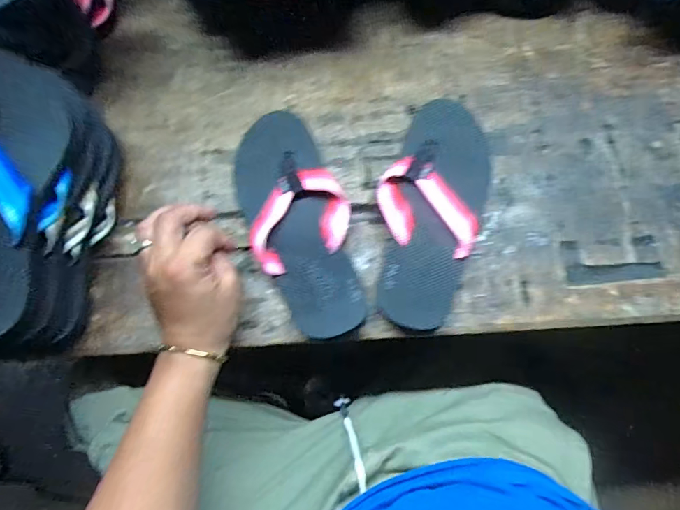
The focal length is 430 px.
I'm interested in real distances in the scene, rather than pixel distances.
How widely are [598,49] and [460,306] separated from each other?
14.47 inches

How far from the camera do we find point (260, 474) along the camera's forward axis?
426mm

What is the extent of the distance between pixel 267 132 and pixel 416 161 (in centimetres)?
16.1

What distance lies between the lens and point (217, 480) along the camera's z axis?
0.41 meters

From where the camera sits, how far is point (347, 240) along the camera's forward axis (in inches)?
16.95

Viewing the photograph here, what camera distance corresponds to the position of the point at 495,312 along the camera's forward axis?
1.399 ft

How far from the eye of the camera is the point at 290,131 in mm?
463

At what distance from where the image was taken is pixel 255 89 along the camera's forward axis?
50.4cm

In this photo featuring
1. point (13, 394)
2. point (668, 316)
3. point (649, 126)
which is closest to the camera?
point (13, 394)

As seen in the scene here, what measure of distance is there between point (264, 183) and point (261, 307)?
0.431 feet

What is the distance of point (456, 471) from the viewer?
39.8 cm

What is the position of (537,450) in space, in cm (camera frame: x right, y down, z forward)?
(20.1, 19.9, 43.4)

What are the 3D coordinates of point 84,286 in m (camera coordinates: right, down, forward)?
(-0.250, 0.030, 0.417)

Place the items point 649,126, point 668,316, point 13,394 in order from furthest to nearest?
point 649,126, point 668,316, point 13,394

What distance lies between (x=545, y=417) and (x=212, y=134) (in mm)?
487

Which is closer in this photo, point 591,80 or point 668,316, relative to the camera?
point 668,316

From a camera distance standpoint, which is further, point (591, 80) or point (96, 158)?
point (591, 80)

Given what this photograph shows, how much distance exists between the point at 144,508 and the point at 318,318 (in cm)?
20.2

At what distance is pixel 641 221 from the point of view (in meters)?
0.45

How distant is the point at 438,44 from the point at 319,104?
168 millimetres

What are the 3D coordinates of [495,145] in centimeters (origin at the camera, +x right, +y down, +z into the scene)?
(17.0, -12.0, 46.9)

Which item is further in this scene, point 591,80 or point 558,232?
point 591,80

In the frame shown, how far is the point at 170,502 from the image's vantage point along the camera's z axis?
1.012 ft
